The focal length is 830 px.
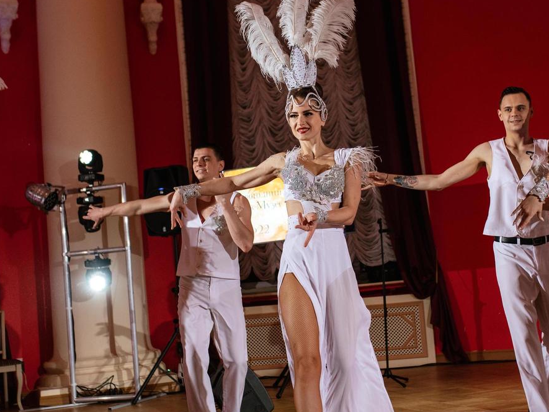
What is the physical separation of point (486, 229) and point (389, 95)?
4.44 meters

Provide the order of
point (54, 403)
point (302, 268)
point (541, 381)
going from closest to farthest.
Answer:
point (302, 268) → point (541, 381) → point (54, 403)

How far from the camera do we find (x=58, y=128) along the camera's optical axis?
800 centimetres

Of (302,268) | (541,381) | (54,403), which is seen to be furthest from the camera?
(54,403)

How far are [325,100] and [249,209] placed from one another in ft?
14.8

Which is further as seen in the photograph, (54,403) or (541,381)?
(54,403)

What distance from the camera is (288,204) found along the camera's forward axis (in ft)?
11.9

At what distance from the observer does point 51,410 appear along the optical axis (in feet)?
24.0

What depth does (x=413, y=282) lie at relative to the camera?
839cm

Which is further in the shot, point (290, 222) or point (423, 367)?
point (423, 367)

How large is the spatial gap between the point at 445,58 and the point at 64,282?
4454 millimetres

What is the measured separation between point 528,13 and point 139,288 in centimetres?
480

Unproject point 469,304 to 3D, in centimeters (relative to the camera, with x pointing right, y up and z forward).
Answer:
(199, -101, 845)

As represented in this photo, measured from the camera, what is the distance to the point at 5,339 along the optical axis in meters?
7.85

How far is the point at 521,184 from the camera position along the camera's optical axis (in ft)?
13.9

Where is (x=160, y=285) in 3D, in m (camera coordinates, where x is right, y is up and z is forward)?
(-1.16, -0.81, 8.51)

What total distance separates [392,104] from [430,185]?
4260 mm

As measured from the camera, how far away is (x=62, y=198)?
7.38 m

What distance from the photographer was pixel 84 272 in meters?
7.87

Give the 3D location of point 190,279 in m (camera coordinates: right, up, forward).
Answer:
(-0.50, -0.43, 4.91)

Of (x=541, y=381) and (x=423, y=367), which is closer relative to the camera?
(x=541, y=381)

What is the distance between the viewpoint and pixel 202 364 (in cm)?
470

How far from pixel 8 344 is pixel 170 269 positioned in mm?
1710
